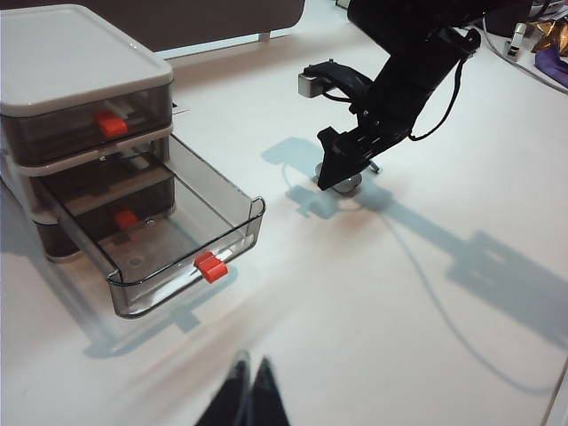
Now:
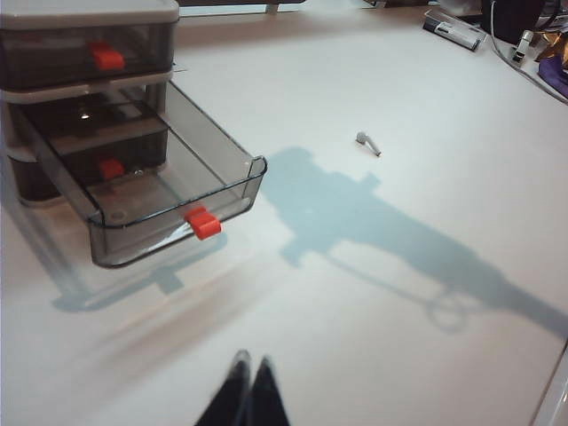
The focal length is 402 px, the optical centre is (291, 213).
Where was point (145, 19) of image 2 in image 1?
[142, 86]
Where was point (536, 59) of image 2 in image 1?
[532, 51]
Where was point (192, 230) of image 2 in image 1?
[201, 274]
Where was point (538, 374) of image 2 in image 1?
[548, 376]
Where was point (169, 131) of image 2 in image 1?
[175, 178]
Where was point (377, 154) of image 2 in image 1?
[376, 171]
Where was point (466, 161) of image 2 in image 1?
[466, 166]
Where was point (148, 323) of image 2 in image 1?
[171, 362]
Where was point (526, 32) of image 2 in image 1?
[519, 25]
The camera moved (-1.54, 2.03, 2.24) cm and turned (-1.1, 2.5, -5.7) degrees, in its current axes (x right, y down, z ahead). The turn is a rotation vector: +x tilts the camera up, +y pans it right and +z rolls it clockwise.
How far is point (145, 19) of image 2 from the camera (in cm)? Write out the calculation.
Match in image 1: (142, 86)
Lens distortion: small
With the camera's turn undone = (142, 86) rotated by (1.1, -2.5, 5.7) degrees = (135, 60)
Shift in y = 60 - 19 = 41 px
Pixels from centre = 60 - 213 = -153 px
Depth = (focal length * move down - pixels from centre * move ahead) / shift = (402 * 2.03 - (-153) * 2.24) / 41 = (816.06 - (-342.72)) / 41 = 1158.78 / 41 = 28.3 cm
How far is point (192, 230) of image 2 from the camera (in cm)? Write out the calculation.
Match in image 1: (201, 274)
Lens distortion: small
With the camera's turn undone = (201, 274) rotated by (1.1, -2.5, 5.7) degrees = (177, 257)
Shift in y = 257 - 230 = 27 px
Pixels from centre = 257 - 213 = 44 px
Depth = (focal length * move down - pixels from centre * move ahead) / shift = (402 * 2.03 - 44 * 2.24) / 27 = (816.06 - 98.56) / 27 = 717.5 / 27 = 26.6 cm
